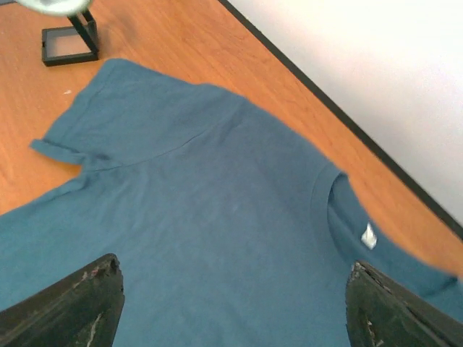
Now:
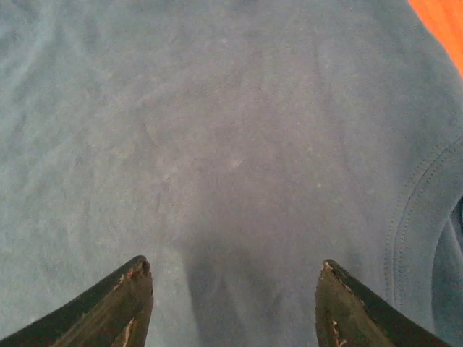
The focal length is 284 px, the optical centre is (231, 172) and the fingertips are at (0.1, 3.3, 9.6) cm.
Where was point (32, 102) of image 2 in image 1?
[147, 205]
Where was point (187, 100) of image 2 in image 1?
[208, 188]
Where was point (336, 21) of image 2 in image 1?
[259, 141]
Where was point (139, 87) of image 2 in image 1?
[188, 188]
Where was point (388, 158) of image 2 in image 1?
[296, 190]
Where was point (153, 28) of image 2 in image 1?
[186, 164]
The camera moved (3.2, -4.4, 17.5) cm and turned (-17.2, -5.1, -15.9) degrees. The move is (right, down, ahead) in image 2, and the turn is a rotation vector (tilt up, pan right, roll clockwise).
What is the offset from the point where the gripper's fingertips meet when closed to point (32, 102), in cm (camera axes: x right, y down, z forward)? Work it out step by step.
In image 1: (147, 205)
Lens distortion: small
Without the rotation = (147, 205) rotated by (17.2, 5.1, 15.9) degrees = (178, 99)
Disparity in x = 178 - 32 = 146 px
Pixels from centre = 178 - 231 = -53 px
Depth = (focal length * move right - pixels from centre * move ahead) / disparity = (284 * 3.2 - (-53) * 17.5) / 146 = (908.8 - (-927.5)) / 146 = 1836.3 / 146 = 12.6 cm
Right of the camera ~ -9.0 cm
Down from the camera ~ -3.1 cm
Offset = (right, down, depth) - fingertips = (-9.0, -3.1, 12.6) - (0.1, 3.3, 9.6) = (-9.1, -6.4, 3.0) cm
Would closing now pinch that exact spot? no
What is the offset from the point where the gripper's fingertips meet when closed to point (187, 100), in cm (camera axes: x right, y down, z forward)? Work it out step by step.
In image 1: (208, 188)
Lens distortion: small
Without the rotation = (208, 188) rotated by (17.2, 5.1, 15.9) degrees = (241, 99)
Disparity in x = 241 - 187 = 54 px
Pixels from centre = 241 - 231 = 10 px
Depth = (focal length * move right - pixels from centre * move ahead) / disparity = (284 * 3.2 - 10 * 17.5) / 54 = (908.8 - 175) / 54 = 733.8 / 54 = 13.6 cm
Right of the camera = (x - centre x) * depth / focal length = (187 - 231) * 13.6 / 284 = -2.1 cm
Down from the camera = (y - centre y) * depth / focal length = (100 - 172) * 13.6 / 284 = -3.4 cm
Offset = (right, down, depth) - fingertips = (-2.1, -3.4, 13.6) - (0.1, 3.3, 9.6) = (-2.2, -6.7, 4.0) cm
Would closing now pinch that exact spot? no
